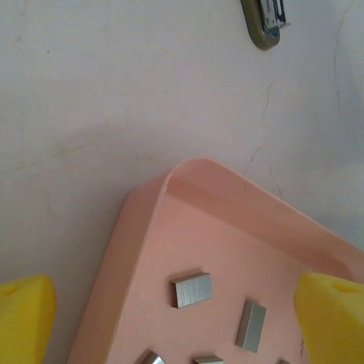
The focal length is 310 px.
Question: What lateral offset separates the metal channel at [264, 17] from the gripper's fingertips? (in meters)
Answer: Right by 0.065 m

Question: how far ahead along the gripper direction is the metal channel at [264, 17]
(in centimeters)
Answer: 17.8 cm

